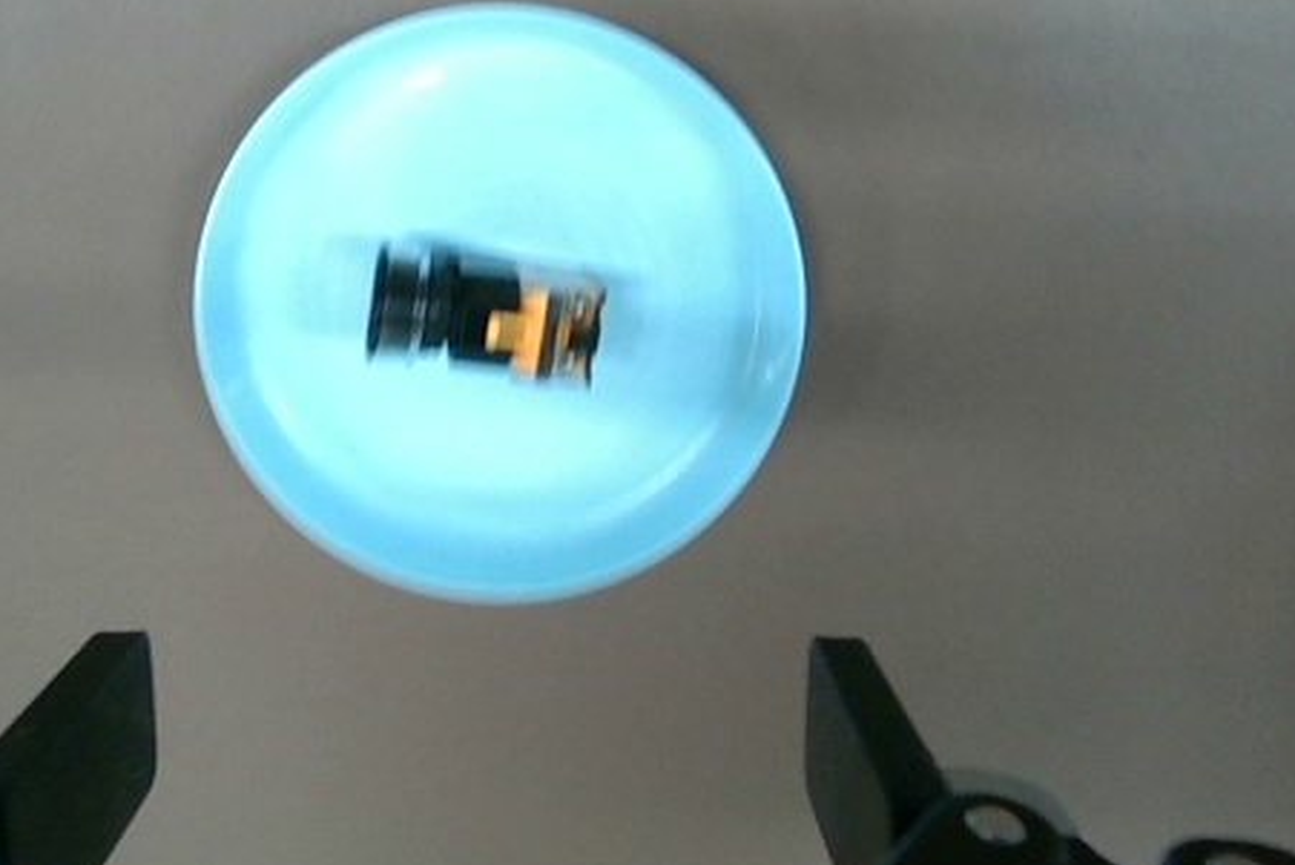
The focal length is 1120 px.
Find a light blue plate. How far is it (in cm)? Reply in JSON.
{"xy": [518, 133], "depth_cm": 33.7}
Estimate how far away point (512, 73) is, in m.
0.331
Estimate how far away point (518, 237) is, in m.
0.346
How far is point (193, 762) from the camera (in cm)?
39.4
